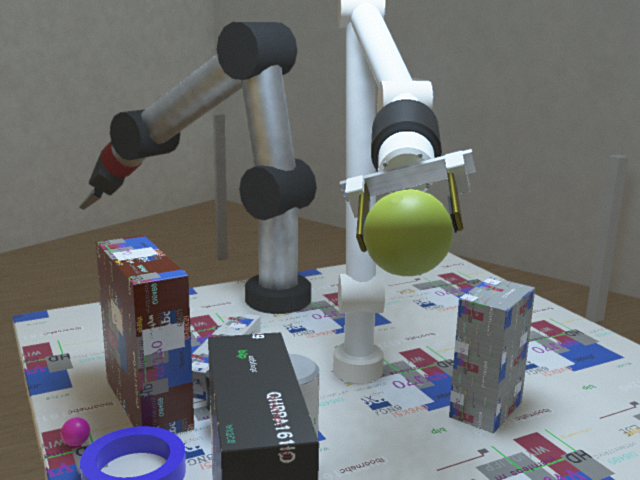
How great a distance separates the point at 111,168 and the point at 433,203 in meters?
0.918

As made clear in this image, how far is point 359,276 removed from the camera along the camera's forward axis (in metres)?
0.912

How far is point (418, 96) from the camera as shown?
80.0 cm

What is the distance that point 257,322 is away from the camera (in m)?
1.039

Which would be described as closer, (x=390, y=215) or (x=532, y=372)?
(x=390, y=215)

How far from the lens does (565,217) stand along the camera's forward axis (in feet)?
12.435

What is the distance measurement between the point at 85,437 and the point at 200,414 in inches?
5.43

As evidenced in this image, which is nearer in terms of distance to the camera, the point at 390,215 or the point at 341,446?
the point at 390,215

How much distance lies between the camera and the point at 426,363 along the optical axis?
0.999 meters

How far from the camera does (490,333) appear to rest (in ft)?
2.634

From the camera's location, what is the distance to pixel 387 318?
1145 mm

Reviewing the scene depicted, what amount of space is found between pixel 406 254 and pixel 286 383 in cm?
13.7

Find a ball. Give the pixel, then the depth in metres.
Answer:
[75, 431], 0.778 metres

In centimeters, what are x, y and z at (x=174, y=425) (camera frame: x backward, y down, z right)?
(-81.3, 21.4, -16.8)

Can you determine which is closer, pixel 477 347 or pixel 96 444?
pixel 96 444

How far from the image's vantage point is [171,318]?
77.3cm

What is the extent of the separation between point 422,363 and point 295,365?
0.323m

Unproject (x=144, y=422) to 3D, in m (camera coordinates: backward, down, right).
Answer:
(-0.792, 0.205, -0.197)
